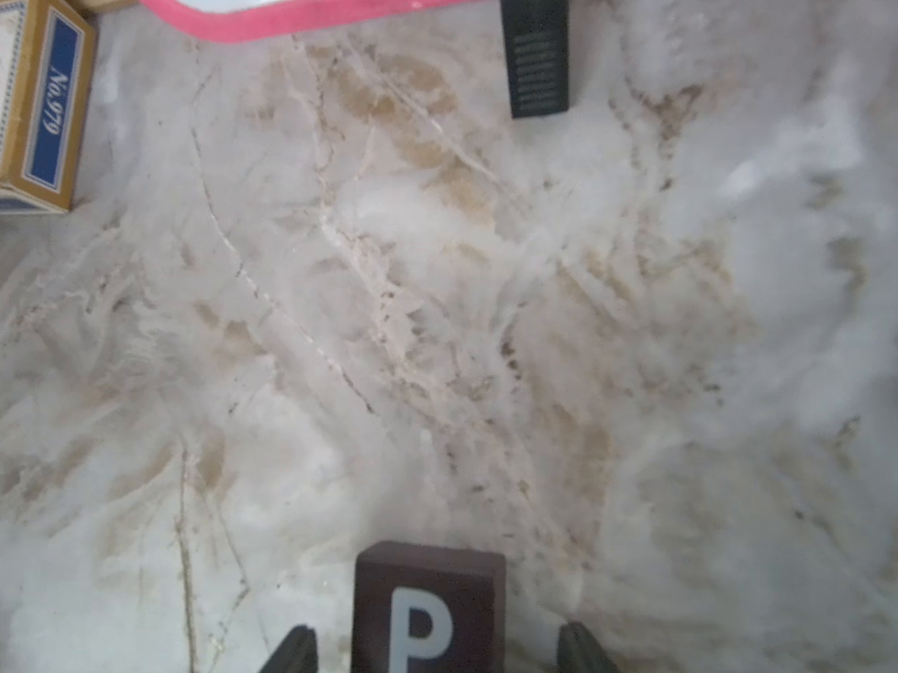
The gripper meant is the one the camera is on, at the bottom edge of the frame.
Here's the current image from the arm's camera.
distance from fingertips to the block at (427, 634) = 0.005 m
